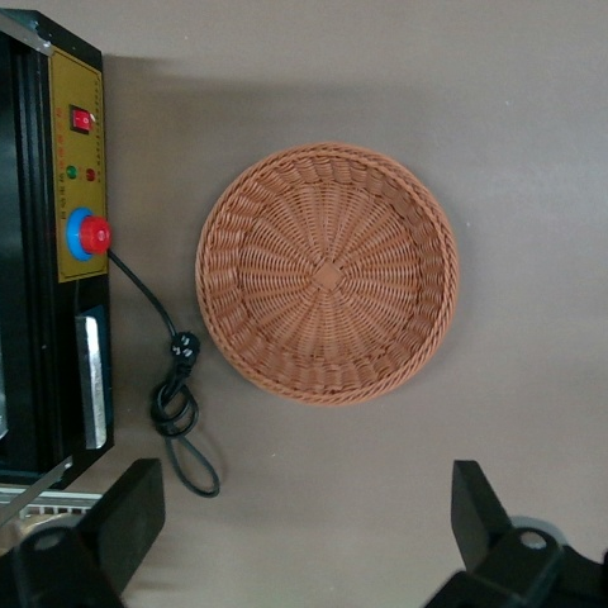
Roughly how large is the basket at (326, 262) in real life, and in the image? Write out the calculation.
True span ~ 29.0 cm
Edges: (326, 143), (326, 404)
Span in pixels = 404 - 143 = 261 px
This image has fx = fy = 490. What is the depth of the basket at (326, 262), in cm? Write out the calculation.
Depth = focal length * true span / span in pixels = 490 * 29.0 / 261 = 54.4 cm
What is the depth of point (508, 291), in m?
0.595
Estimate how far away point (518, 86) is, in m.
0.553
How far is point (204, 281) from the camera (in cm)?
55.3
